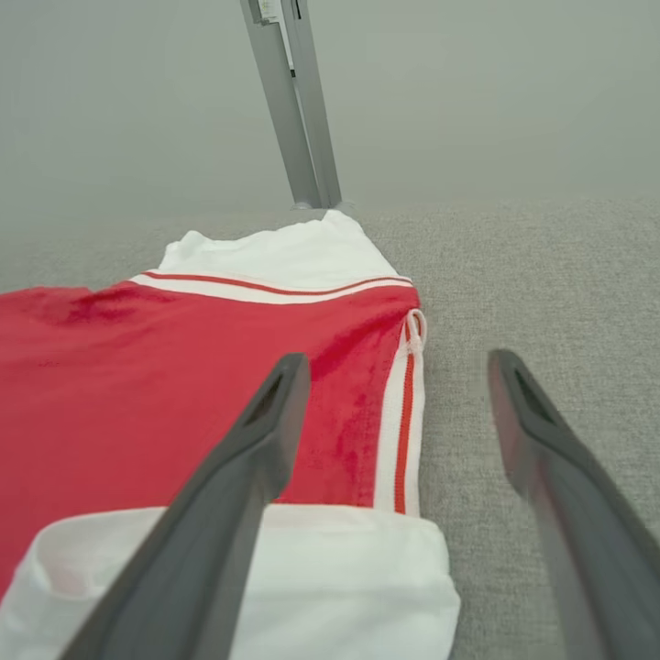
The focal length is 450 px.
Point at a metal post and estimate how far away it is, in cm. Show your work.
Position in the image: (294, 102)
Edge pixels: (268, 107), (323, 96)
Span in pixels = √((323 - 268)² + (107 - 96)²) = 56 px
True span ≈ 7.6 cm
Depth = focal length · true span / span in pixels = 450 · 7.6 / 56 = 61.1 cm
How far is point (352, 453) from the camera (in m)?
0.16
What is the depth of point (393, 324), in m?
0.21
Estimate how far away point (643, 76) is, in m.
0.50
